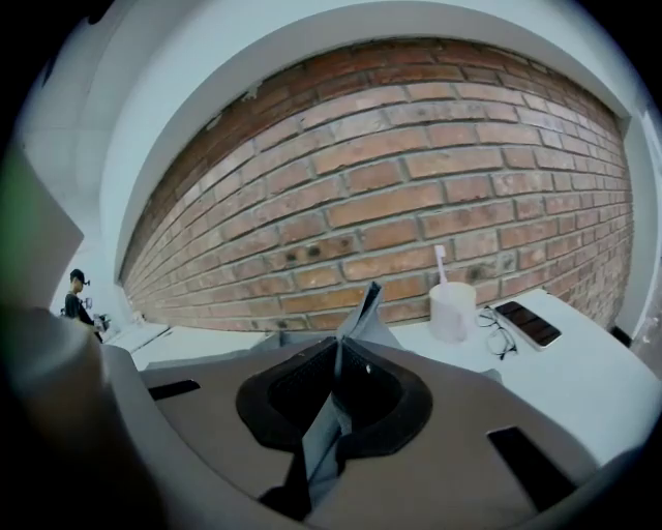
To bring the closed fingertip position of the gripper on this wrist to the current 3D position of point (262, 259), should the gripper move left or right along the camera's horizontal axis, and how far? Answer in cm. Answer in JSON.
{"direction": "left", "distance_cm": 19.2}

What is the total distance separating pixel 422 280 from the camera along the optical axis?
0.31 metres

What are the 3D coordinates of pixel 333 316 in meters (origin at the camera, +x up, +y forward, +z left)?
(-0.130, 0.376, 0.015)

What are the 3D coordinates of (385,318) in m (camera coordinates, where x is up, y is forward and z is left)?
(-0.128, 0.348, -0.108)

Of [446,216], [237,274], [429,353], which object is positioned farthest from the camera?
[237,274]

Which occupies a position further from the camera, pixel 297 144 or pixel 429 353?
pixel 297 144

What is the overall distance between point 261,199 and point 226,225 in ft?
0.48

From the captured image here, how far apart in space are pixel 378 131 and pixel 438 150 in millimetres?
125

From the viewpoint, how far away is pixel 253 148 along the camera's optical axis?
1.006ft

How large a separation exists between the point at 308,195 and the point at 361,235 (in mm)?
142

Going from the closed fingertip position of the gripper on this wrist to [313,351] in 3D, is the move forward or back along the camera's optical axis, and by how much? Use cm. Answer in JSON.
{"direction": "back", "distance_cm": 2.0}

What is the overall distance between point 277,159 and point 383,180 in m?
0.24

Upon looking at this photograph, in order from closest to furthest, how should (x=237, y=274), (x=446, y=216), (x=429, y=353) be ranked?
(x=429, y=353) → (x=446, y=216) → (x=237, y=274)

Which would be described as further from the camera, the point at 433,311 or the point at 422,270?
the point at 422,270

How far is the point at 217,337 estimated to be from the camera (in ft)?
1.51

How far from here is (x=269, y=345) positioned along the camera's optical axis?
33.4 cm

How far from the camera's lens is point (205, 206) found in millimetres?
381

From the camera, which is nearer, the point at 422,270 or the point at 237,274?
the point at 422,270

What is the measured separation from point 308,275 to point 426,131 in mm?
402

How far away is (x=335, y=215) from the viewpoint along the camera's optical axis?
12.35 inches

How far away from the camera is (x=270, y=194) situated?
330 mm

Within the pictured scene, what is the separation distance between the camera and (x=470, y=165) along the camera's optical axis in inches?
8.99

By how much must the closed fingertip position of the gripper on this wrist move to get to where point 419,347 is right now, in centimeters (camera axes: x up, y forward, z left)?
(-10.8, 15.5, -16.1)

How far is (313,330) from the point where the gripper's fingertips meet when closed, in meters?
0.33

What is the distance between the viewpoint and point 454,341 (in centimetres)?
23.4

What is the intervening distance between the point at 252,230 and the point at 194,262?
0.33 metres

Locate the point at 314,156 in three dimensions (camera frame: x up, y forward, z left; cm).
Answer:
(22.5, 28.9, 5.2)
